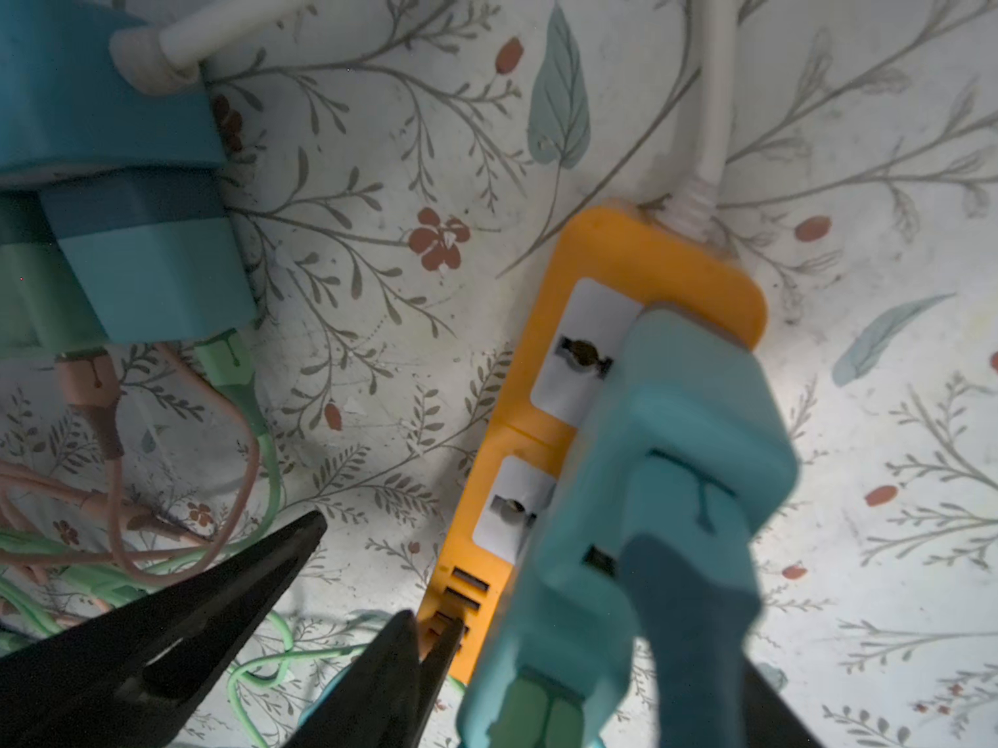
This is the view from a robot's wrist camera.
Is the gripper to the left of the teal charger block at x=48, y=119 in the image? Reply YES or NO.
NO
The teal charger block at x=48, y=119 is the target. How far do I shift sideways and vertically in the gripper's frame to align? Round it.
left: 11 centimeters and up: 9 centimeters
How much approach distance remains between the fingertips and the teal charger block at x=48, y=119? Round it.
4 centimeters
